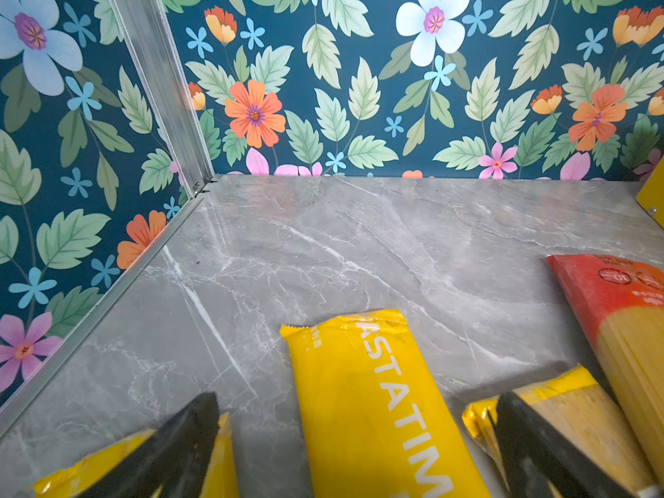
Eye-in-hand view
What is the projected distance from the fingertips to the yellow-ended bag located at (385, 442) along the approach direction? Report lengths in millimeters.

26 mm

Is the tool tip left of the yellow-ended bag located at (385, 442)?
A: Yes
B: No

A

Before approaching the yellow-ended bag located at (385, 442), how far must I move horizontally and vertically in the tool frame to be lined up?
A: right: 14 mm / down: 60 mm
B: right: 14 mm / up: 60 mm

A

